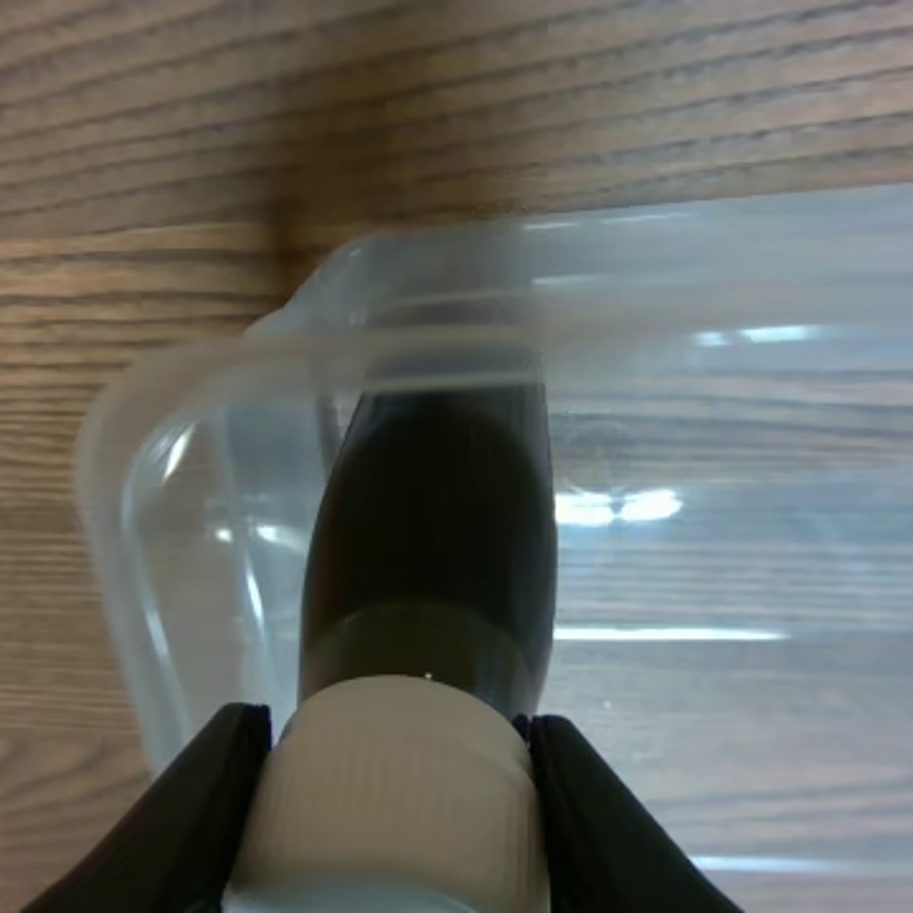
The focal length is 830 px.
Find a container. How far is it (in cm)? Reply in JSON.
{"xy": [868, 376], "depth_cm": 18.4}
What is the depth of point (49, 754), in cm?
27.2
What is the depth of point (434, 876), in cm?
6.7
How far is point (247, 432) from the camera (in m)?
0.203
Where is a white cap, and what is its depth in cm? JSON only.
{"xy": [394, 812], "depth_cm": 7.0}
